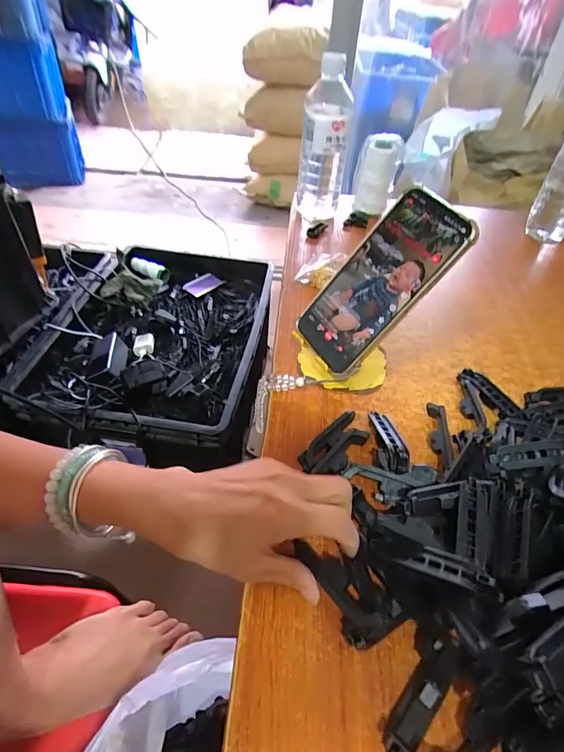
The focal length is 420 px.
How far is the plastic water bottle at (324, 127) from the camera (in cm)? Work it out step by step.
Edge pixels: (335, 52), (314, 223)
Actual size parallel to the image plane ≈ 25.7 cm
Size in pixels = √((335 − 314)² + (223 − 52)²) = 172 px
Distance from the camera = focal length × actual size / size in pixels = 420 × 25.7 / 172 = 62.8 cm
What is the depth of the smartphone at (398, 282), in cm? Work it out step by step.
Edge pixels: (450, 205), (313, 353)
Actual size parallel to the image plane ≈ 17.9 cm
Size in pixels = √((450 − 313)² + (353 − 205)²) = 202 px
Distance from the camera = focal length × actual size / size in pixels = 420 × 17.9 / 202 = 37.2 cm
